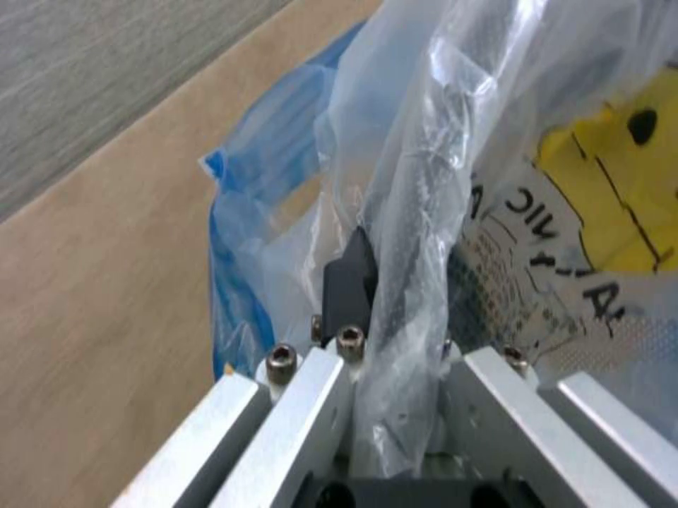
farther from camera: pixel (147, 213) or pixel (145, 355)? Pixel (147, 213).
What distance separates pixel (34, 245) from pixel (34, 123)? 16.7cm.
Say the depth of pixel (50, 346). 41.2cm.
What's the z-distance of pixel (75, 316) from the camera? 43.1cm.
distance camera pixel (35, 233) 45.4cm.
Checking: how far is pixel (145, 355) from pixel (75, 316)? 9.5cm.
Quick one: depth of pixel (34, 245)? 44.8cm.
